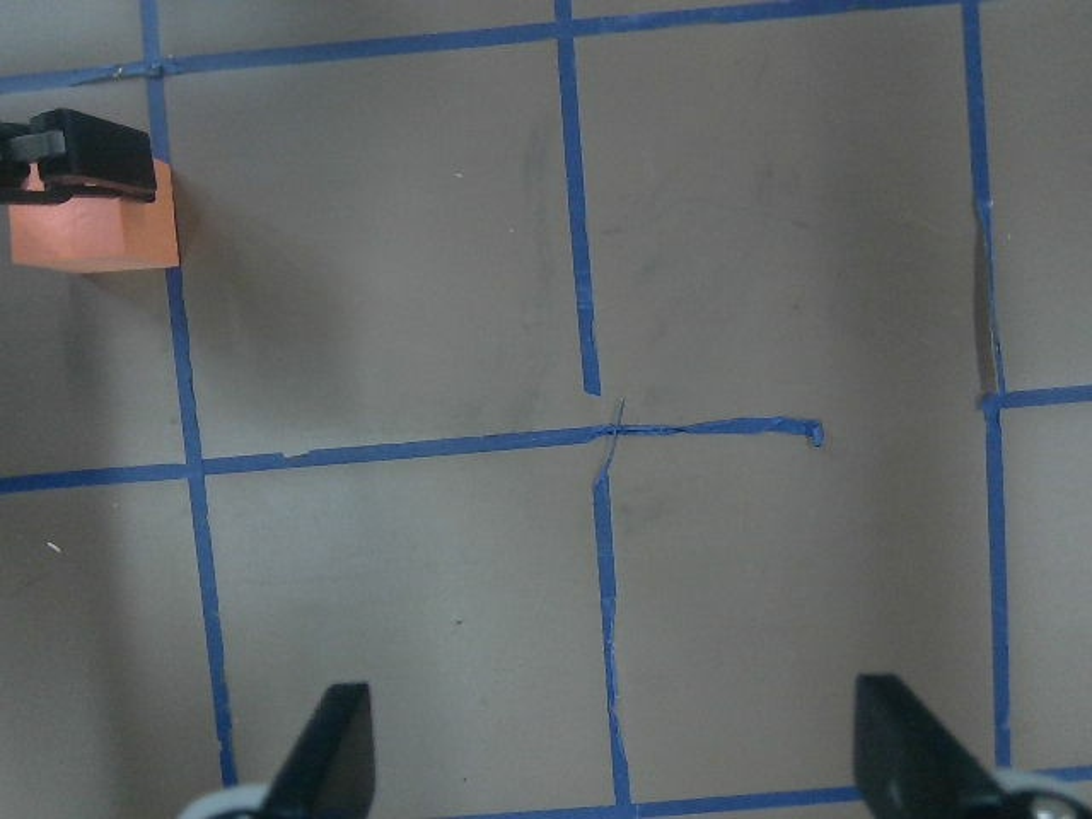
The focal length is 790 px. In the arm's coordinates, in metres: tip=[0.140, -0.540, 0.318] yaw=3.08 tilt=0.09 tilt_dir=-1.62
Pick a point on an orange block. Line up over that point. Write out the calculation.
Orange block: at (81, 234)
Spot straight below the gripper: (575, 501)
Gap right in the picture ≈ -0.257 m
Gap up in the picture ≈ 0.153 m
Picture right, in the arm's axes = (cos(yaw), sin(yaw)) = (cos(3.08), sin(3.08)) = (-0.998, 0.062)
Picture up, in the arm's axes = (-sin(yaw), cos(yaw)) = (-0.062, -0.998)
Move = gap right * picture right + gap up * picture up = -0.257 * (-0.998, 0.062) + 0.153 * (-0.062, -0.998) = (0.247, -0.169) m
New position = tip + move = (0.140, -0.540) + (0.247, -0.169) = (0.387, -0.709) m
Distance to move = sqrt(0.247^2 + (-0.169)^2) = 0.299 m
Lined up already (within 0.02 m)? 0.299 >= 0.02, so no
